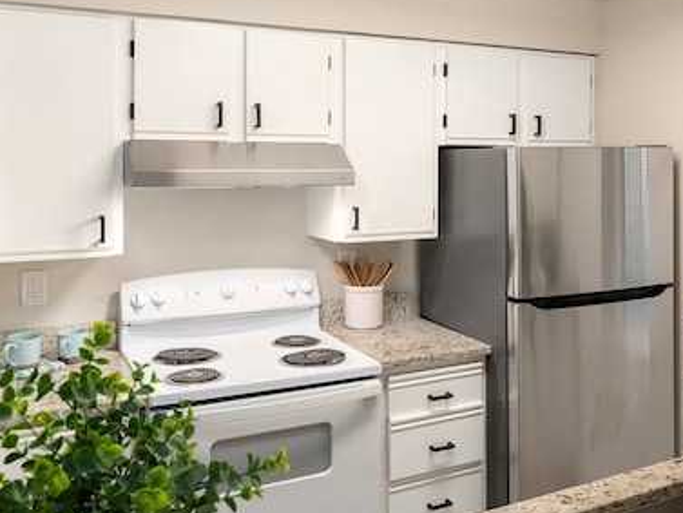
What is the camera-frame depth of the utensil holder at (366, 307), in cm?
346.1
